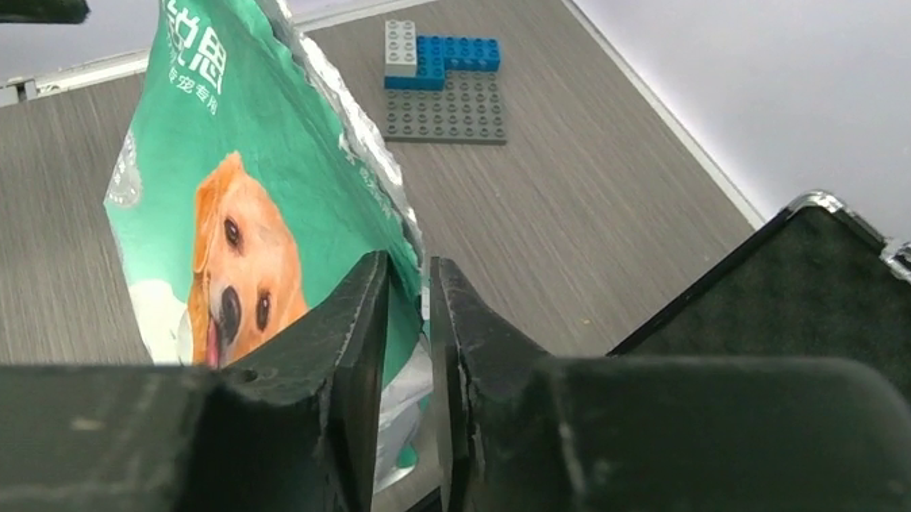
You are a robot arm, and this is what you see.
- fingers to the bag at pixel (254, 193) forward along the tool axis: 5.4 cm
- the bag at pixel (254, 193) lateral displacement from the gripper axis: left: 5.5 cm
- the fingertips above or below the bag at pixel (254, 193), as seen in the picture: below
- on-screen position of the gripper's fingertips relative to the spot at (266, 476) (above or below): above
